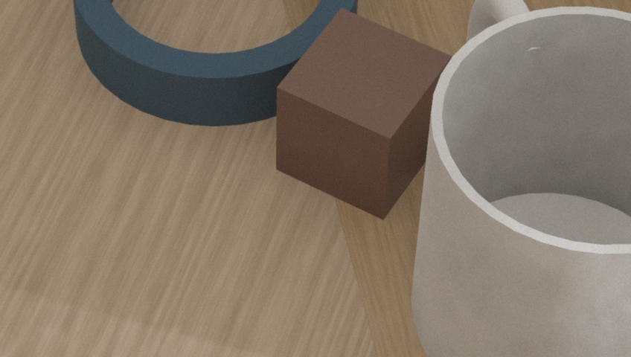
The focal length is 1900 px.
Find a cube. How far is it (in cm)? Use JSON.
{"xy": [358, 112], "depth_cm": 58.6}
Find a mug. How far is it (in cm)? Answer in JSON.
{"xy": [542, 170], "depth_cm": 60.6}
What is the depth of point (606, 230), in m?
0.60
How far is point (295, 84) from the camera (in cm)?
59.3
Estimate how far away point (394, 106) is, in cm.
58.8
